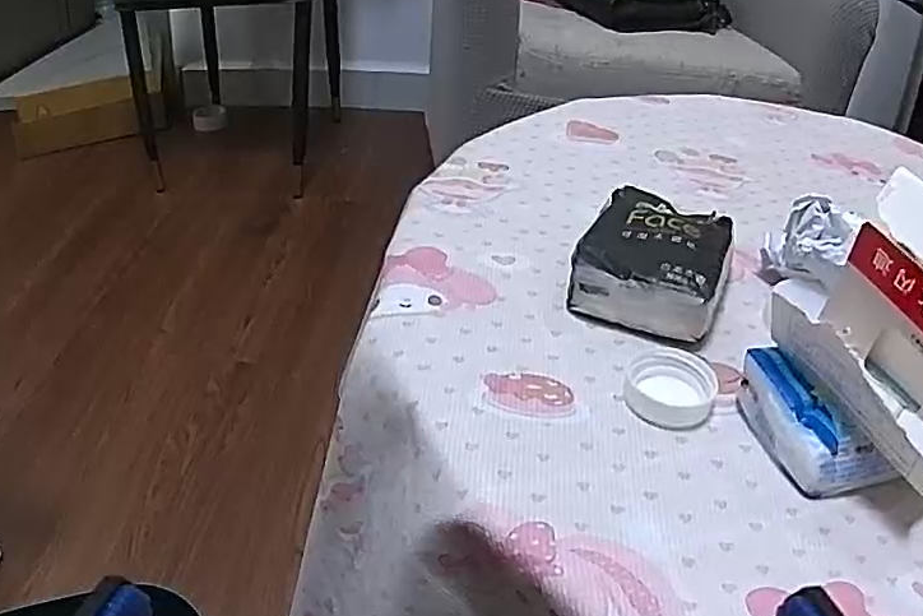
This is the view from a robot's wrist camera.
<question>Were the photo printed and hung upside down on a wall, which of the white lid or the black tissue pack would be seen nearer the ceiling?</question>
<answer>the white lid</answer>
<question>If the length of the black tissue pack is found by multiplying the length of the white lid by some factor, would a factor smaller than 1 be wrong?</question>
<answer>yes</answer>
<question>Would you need to add to the black tissue pack's x-coordinate to reach the centre's x?</question>
<answer>no</answer>
<question>Of the right or left border of the picture, which does the white lid sit nearer to?</question>
<answer>right</answer>
